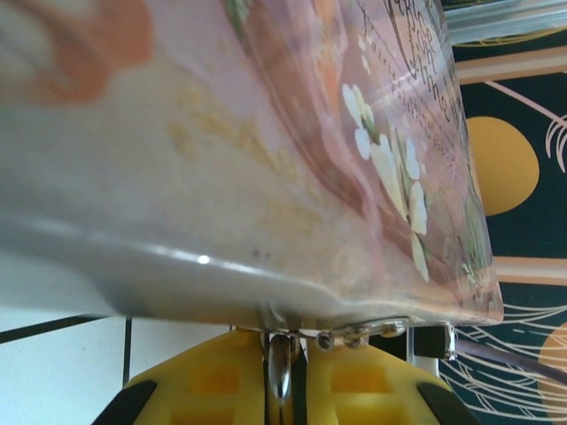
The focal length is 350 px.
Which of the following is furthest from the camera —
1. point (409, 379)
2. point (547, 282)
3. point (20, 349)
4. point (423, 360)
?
point (547, 282)

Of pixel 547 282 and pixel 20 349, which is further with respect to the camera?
pixel 547 282

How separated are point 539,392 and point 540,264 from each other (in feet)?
0.67

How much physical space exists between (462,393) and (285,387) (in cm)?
67.2

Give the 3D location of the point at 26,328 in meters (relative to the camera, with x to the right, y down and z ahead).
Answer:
(-0.092, 0.041, 0.125)

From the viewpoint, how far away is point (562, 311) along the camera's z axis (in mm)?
554

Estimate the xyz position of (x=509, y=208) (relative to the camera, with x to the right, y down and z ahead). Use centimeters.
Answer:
(38.8, -1.0, 59.1)

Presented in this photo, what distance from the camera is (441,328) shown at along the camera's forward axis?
0.637ft

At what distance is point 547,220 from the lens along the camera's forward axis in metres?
0.57

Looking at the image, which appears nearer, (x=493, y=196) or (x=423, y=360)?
(x=423, y=360)

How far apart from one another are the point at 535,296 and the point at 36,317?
0.68 metres

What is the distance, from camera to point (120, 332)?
0.539ft

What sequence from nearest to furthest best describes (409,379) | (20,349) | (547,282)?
1. (409,379)
2. (20,349)
3. (547,282)

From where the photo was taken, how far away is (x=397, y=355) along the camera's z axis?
0.18m

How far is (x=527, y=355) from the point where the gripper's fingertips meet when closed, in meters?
0.65

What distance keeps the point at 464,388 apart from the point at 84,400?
25.09 inches

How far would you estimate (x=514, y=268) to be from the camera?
22.90 inches

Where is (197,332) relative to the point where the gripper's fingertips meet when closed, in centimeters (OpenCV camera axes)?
(-5.4, 3.9, 12.4)

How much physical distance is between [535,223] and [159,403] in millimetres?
680

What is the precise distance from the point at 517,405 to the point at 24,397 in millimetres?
695

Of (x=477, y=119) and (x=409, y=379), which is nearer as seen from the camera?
(x=409, y=379)

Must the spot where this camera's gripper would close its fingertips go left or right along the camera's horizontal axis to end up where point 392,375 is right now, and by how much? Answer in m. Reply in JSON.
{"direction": "right", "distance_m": 0.020}

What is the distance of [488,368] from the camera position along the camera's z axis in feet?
1.92

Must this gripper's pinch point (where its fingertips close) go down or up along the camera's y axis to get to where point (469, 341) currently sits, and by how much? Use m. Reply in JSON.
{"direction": "down", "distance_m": 0.185}

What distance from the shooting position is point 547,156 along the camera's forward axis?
0.58 m

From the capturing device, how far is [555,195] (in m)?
0.57

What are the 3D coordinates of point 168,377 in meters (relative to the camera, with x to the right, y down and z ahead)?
(-0.021, 0.031, 0.066)
